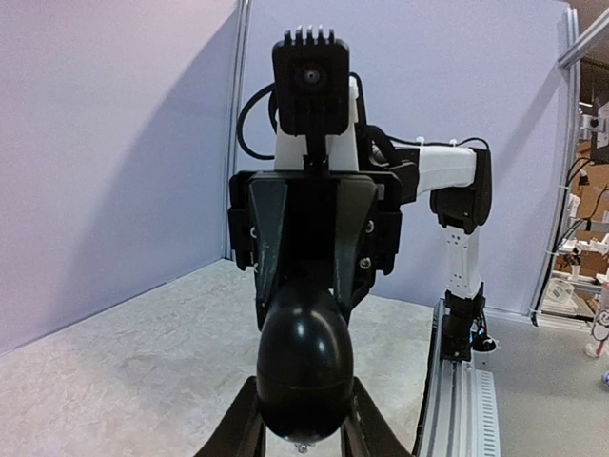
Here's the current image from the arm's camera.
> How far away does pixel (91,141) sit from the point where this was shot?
about 59.2 cm
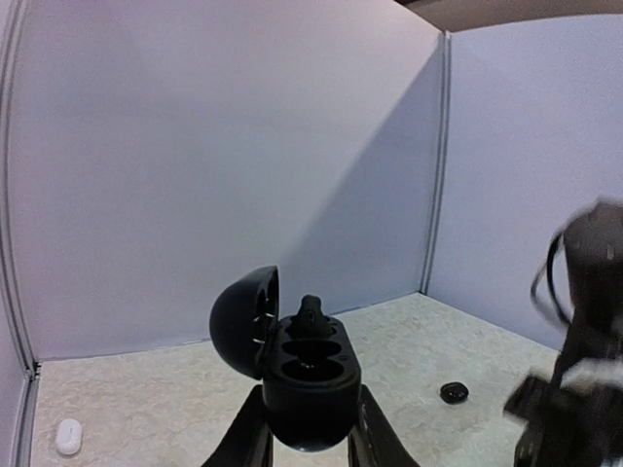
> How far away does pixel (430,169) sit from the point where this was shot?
about 104.4 cm
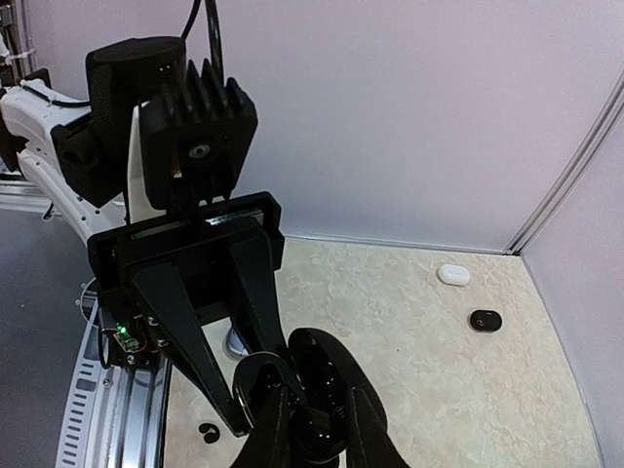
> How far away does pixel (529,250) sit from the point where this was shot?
about 68.5 cm
